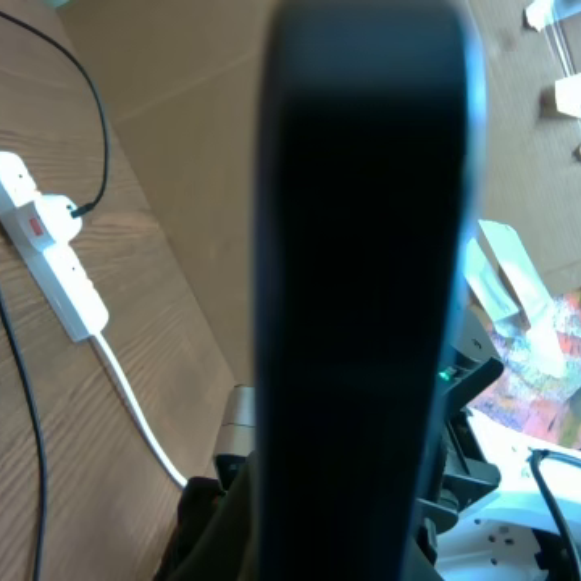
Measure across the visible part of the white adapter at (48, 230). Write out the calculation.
Physical size ≈ 20.3 cm
Edge pixels: (1, 151), (104, 325)
Size in the image = √((104 − 1)² + (325 − 151)²) = 202 px
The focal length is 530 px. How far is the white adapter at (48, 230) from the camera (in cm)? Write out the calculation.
Depth = focal length × physical size / size in the image = 530 × 20.3 / 202 = 53.3 cm
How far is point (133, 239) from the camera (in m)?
0.82
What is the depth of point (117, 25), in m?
0.89
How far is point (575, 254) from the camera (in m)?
0.91
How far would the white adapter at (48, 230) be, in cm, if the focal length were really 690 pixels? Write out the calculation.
Depth = focal length × physical size / size in the image = 690 × 20.3 / 202 = 69.3 cm
